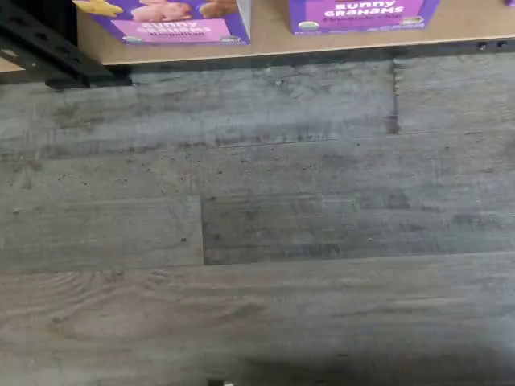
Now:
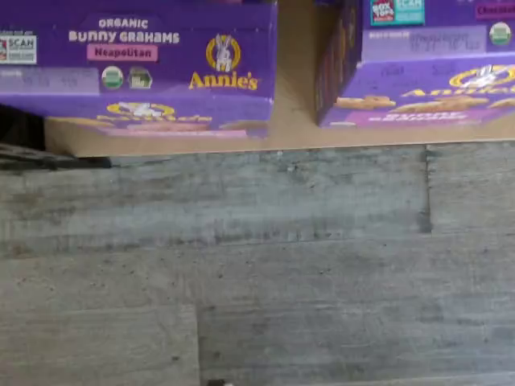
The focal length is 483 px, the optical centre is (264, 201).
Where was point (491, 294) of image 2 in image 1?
[451, 185]
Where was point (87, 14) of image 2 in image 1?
out of view
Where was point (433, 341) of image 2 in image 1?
[399, 225]
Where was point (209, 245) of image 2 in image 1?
[211, 147]
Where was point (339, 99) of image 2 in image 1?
out of view
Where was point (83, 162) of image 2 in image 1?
[109, 75]
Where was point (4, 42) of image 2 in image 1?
out of view
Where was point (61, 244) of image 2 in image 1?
[93, 148]
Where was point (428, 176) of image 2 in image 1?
[395, 85]
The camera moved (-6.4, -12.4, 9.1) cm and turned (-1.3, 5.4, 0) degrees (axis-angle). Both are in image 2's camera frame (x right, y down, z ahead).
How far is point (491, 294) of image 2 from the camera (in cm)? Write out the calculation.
In image 1: (451, 185)
Lens distortion: small
Corrected for the turn = (451, 185) rotated by (1.3, -5.4, 0) degrees = (401, 175)
Disparity in y = 175 - 294 = -119 px
Pixels from centre = 175 - 201 = -26 px
Depth = (focal length × move down - pixels from centre × move ahead) / disparity = (483 × (-12.4) - (-26) × 9.1) / (-119) = (-5989.2 - (-236.6)) / (-119) = -5752.6 / (-119) = 48.3 cm
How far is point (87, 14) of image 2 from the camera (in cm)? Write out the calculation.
In image 1: out of view, so can't triangulate
Depth by eye ≈ 21.9 cm
